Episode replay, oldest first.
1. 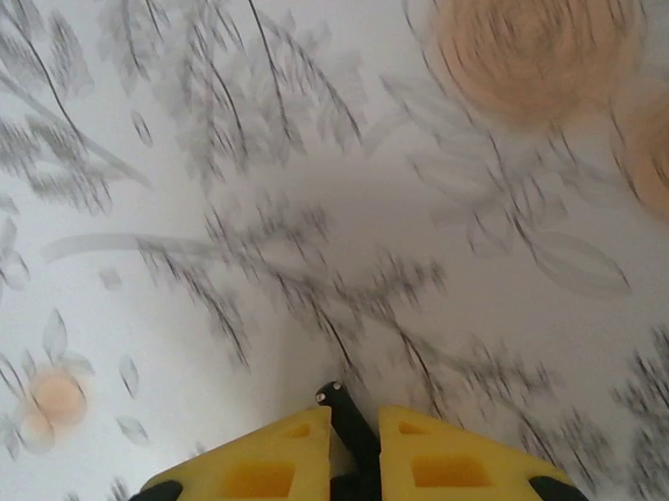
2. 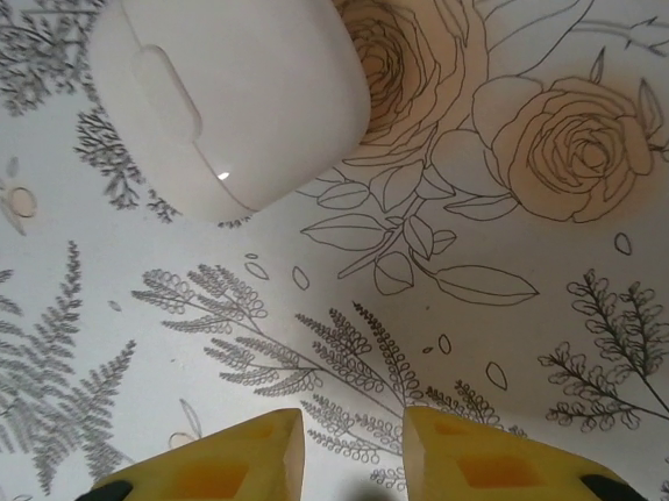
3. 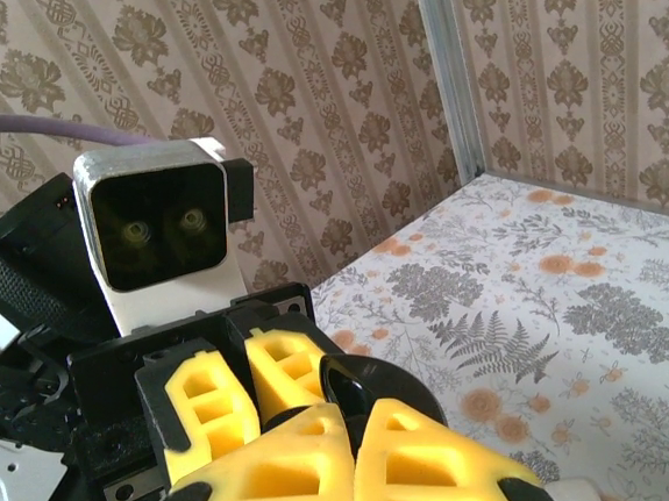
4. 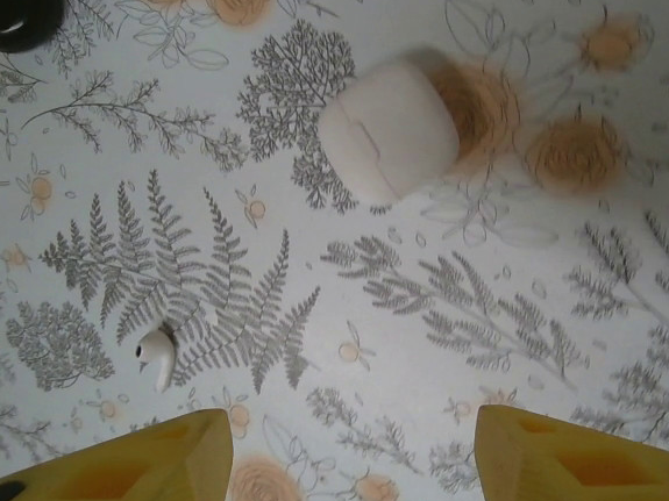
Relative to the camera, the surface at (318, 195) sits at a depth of 19.0 centimeters.
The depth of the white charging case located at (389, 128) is 15.6 centimeters.
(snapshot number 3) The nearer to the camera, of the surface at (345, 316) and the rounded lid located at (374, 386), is the rounded lid located at (374, 386).
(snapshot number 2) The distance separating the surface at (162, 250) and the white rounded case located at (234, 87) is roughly 4.9 centimeters.
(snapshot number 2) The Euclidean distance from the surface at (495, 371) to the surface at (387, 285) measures 3.0 centimeters.
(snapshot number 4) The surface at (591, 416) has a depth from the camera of 16.7 centimeters.
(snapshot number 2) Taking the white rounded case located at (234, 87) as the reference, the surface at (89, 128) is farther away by 3.0 centimeters.
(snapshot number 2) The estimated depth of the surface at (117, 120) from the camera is 8.1 centimeters.
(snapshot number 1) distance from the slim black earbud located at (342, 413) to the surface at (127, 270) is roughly 5.6 centimeters
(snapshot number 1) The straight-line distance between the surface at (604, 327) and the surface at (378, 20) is 7.8 centimeters.
